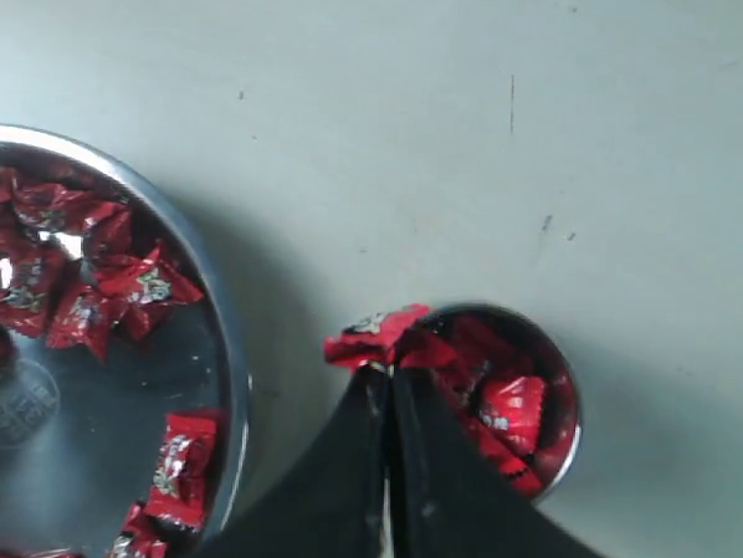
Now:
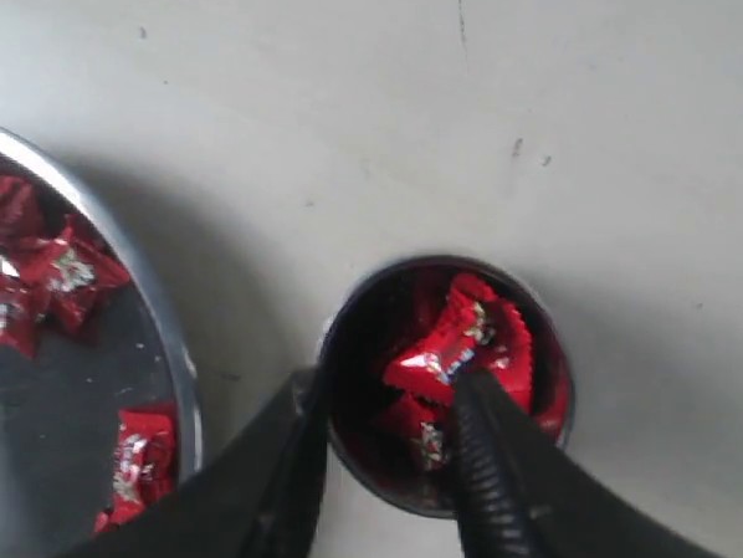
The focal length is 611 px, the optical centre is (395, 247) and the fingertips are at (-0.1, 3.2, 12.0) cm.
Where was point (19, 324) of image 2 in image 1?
[96, 327]
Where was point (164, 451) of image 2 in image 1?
[205, 452]
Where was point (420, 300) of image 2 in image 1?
[456, 339]
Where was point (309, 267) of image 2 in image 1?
[355, 304]
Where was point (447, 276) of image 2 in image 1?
[481, 322]
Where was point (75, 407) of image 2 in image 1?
[127, 406]
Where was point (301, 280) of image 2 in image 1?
[346, 314]
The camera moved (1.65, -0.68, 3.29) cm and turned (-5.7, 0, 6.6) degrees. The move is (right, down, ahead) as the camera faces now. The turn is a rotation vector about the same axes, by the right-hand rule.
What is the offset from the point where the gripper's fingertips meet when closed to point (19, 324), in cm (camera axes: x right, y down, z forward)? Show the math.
Match in image 1: (96, 327)
Lens distortion: small
With the camera's turn undone = (96, 327) rotated by (5.7, 0, -6.6) degrees = (107, 299)
Parallax in x = 107 - 19 = 88 px
Pixels from centre = 107 - 395 = -288 px
Depth = (focal length * move right - pixels from centre * move ahead) / parallax = (611 * 1.65 - (-288) * 3.29) / 88 = (1008.15 - (-947.52)) / 88 = 1955.67 / 88 = 22.2 cm
Right of the camera = (x - centre x) * depth / focal length = (19 - 395) * 22.2 / 611 = -13.7 cm
Down from the camera = (y - centre y) * depth / focal length = (324 - 247) * 22.2 / 611 = 2.8 cm
Offset = (right, down, depth) - fingertips = (-13.7, 2.8, 22.2) - (-0.1, 3.2, 12.0) = (-13.6, -0.4, 10.2) cm
Between the fingers? no
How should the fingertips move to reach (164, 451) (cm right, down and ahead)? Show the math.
Match in image 1: (205, 452)
Lens distortion: small
With the camera's turn undone = (205, 452) rotated by (5.7, 0, -6.6) degrees = (231, 406)
Parallax in x = 231 - 164 = 67 px
Pixels from centre = 231 - 395 = -164 px
Depth = (focal length * move right - pixels from centre * move ahead) / parallax = (611 * 1.65 - (-164) * 3.29) / 67 = (1008.15 - (-539.56)) / 67 = 1547.71 / 67 = 23.1 cm
Right of the camera ≈ -8.6 cm
Down from the camera ≈ 7.6 cm
Offset = (right, down, depth) - fingertips = (-8.6, 7.6, 23.1) - (-0.1, 3.2, 12.0) = (-8.5, 4.4, 11.1) cm
Between the fingers? no
